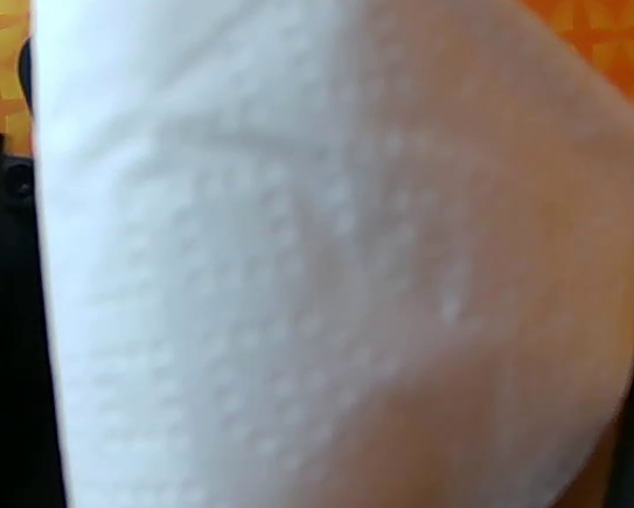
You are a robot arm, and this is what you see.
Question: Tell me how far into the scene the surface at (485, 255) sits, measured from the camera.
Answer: 2.2 inches

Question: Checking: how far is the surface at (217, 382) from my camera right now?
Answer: 2.0 inches

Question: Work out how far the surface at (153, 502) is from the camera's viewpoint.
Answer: 2.1 inches

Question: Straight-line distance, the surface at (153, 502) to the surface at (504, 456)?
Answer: 1.1 inches

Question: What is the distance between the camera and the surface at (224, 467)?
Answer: 2.0 inches

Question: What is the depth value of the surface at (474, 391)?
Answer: 2.2 inches

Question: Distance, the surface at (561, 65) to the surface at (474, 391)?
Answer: 1.0 inches

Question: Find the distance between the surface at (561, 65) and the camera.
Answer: 2.3 inches

